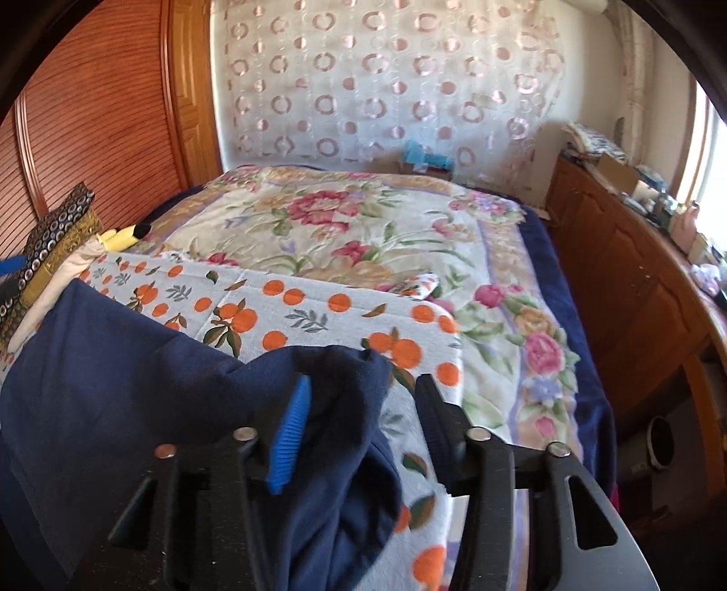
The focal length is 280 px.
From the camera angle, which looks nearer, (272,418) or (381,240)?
(272,418)

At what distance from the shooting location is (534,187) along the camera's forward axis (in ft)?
4.982

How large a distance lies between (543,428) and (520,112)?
5.729 feet

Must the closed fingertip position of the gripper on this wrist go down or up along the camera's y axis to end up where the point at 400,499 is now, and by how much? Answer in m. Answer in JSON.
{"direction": "down", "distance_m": 0.070}

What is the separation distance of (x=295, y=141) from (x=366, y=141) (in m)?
0.503

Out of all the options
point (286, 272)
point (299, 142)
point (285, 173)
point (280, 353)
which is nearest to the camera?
point (280, 353)

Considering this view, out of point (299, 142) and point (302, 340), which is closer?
point (302, 340)

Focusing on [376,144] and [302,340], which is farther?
[376,144]

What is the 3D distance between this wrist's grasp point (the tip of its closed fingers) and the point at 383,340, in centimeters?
10.8

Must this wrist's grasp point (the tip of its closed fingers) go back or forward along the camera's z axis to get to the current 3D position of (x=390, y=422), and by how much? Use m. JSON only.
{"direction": "forward", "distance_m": 0.052}

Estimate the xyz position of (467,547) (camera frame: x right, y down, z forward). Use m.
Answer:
(0.022, 0.048, 0.040)

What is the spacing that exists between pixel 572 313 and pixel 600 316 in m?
0.592

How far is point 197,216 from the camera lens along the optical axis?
2.769 ft

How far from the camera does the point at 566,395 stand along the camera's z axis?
47.4cm

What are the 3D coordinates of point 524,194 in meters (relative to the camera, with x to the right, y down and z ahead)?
(1.106, -0.795, 1.575)

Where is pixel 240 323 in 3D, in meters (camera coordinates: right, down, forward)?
(-0.112, 0.010, 0.252)

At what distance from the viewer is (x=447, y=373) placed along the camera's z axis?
206 mm

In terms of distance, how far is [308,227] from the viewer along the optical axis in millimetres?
862

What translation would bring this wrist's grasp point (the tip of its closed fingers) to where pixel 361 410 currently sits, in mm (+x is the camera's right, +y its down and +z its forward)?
(0, 12, 7)

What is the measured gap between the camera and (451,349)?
22.4cm

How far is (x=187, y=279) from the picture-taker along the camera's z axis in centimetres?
29.8

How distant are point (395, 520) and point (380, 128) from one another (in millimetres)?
1921

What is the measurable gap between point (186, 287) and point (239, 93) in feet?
6.677

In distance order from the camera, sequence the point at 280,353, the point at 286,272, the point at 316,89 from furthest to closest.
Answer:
the point at 316,89 → the point at 286,272 → the point at 280,353

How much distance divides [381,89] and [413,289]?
4.896ft

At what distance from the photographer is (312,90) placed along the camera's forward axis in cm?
140.6

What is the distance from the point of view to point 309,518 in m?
0.109
